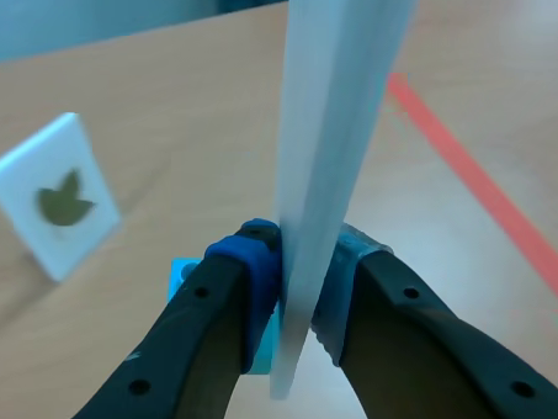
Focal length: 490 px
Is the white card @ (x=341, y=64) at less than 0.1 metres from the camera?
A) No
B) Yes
B
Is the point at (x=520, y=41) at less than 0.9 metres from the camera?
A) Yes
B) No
A
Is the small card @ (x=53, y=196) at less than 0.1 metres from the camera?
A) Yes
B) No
B
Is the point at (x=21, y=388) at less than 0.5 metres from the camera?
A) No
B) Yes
B
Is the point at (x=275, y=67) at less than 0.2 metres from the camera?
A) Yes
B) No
B
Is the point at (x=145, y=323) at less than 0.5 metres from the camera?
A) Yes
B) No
A
